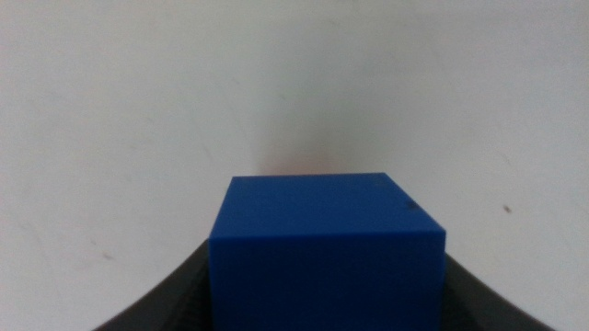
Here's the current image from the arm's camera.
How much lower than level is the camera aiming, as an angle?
About 89°
